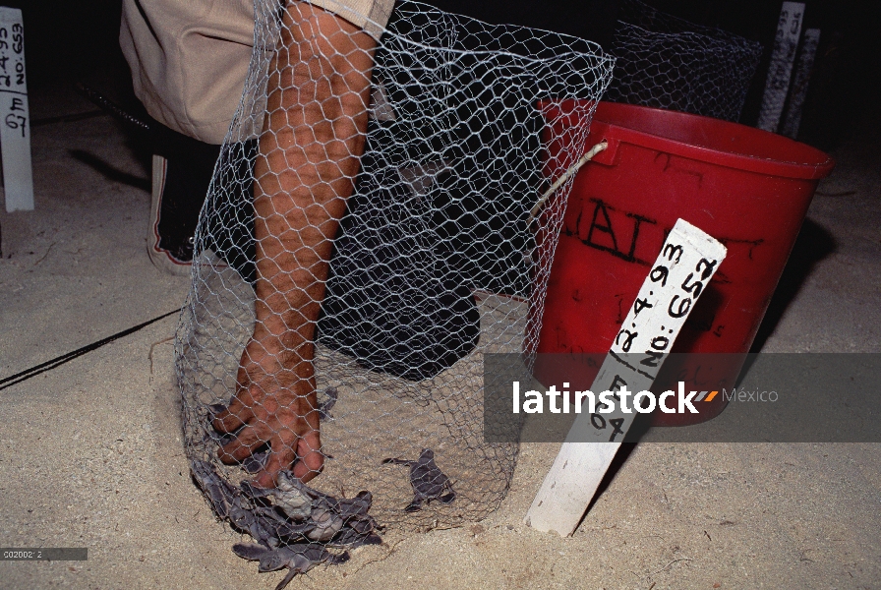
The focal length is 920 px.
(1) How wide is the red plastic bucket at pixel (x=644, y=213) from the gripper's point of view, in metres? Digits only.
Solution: 0.316
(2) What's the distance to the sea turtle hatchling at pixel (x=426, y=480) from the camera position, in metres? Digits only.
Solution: 0.943
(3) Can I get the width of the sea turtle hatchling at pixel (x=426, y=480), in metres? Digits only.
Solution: 0.063
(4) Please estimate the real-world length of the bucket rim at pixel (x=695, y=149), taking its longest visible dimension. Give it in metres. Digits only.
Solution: 0.304
